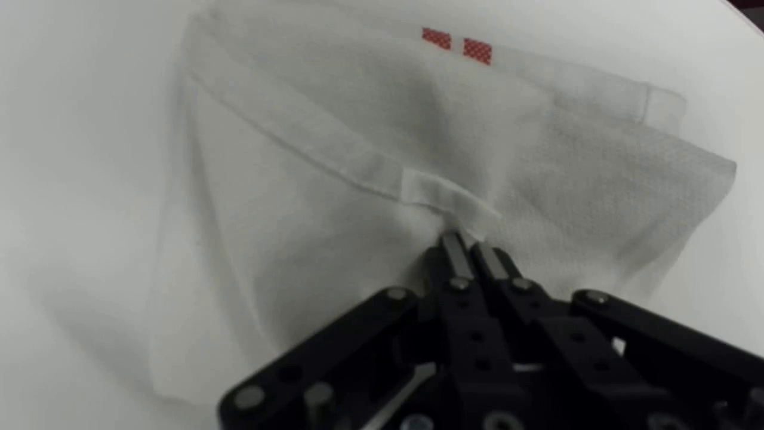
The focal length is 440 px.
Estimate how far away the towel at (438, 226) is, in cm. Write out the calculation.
True size ≈ 20.0 cm
Endpoints: (168, 193), (676, 255)
Size in pixels = sqrt((676 - 168)^2 + (255 - 193)^2) = 512 px
Depth = focal length * true size / size in pixels = 440 * 20.0 / 512 = 17.2 cm
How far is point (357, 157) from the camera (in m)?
0.16
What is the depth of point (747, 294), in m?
0.20
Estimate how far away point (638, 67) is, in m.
0.17
